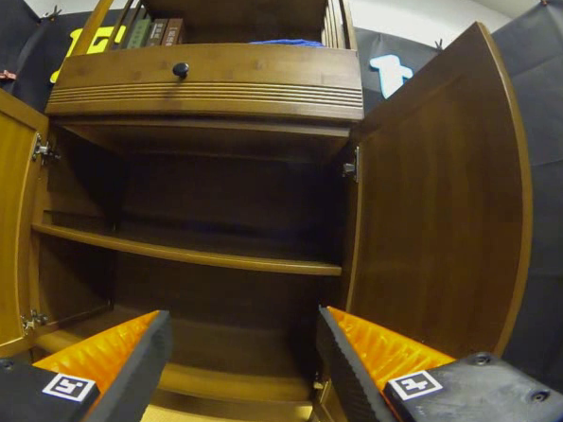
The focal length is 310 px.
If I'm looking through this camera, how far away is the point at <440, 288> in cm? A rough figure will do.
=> roughly 21cm
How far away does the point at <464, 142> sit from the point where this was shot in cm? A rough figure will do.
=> roughly 19cm
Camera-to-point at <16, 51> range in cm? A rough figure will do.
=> roughly 68cm
